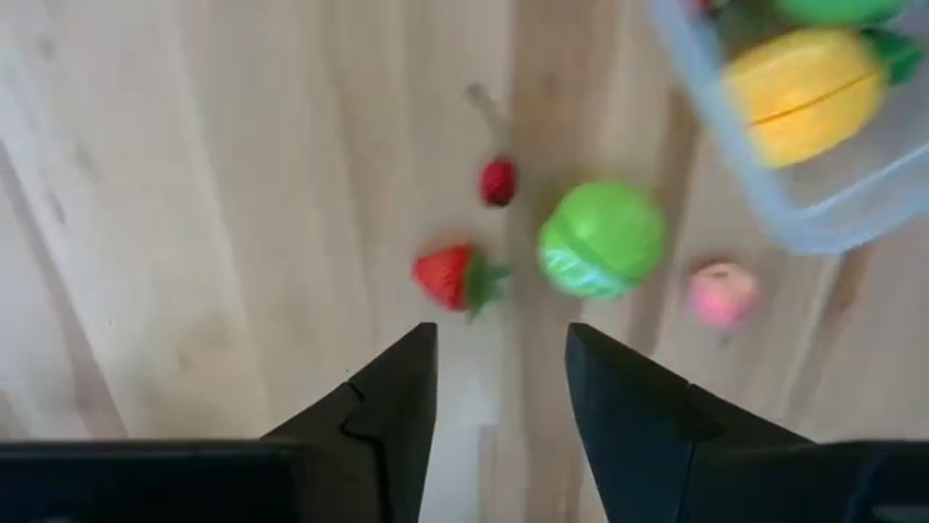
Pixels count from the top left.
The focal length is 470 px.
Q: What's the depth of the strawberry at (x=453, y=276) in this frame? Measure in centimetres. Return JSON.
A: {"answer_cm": 22}
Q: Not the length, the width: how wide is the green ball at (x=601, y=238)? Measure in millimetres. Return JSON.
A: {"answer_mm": 56}
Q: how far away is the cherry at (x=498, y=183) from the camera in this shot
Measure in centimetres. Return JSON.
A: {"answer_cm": 20}
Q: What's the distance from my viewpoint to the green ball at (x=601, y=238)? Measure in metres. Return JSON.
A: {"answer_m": 0.19}
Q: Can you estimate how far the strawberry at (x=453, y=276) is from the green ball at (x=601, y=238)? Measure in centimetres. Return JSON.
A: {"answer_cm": 7}
